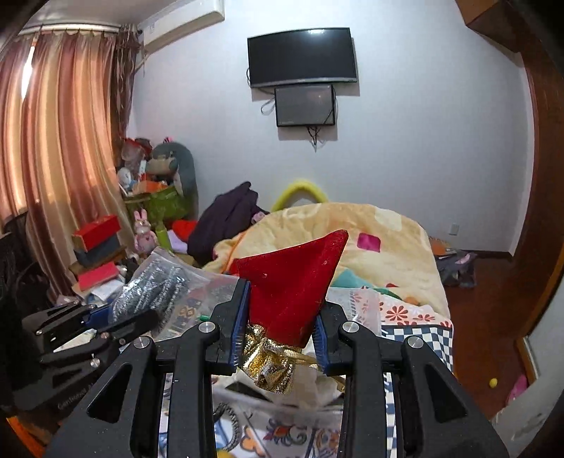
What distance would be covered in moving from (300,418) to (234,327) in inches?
5.95

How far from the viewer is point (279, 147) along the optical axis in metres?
1.496

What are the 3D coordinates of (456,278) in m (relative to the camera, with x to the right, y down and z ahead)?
(1.220, 0.304, 1.071)

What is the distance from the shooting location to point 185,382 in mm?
50

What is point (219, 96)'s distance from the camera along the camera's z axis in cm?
141.7

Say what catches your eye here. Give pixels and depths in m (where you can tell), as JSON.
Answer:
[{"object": "curtain", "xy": [60, 141]}, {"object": "wall", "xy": [423, 123], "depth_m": 1.111}, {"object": "blanket", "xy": [374, 226], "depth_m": 0.740}, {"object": "red pouch", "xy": [293, 278], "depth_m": 0.116}]

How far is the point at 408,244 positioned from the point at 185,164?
1652mm

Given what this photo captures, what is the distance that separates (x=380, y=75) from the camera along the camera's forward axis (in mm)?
1059

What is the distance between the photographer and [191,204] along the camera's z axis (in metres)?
1.810

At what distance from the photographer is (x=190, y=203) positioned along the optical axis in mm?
1795

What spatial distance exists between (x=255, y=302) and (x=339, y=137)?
4.884ft

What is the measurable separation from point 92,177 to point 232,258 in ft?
5.123

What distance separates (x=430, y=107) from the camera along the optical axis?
1036 millimetres

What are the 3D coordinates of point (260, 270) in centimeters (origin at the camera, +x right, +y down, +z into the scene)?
(-0.9, 2.2, 13.0)

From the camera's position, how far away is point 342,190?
1.505m

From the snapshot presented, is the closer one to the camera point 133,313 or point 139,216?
point 133,313

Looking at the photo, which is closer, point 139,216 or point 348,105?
point 139,216
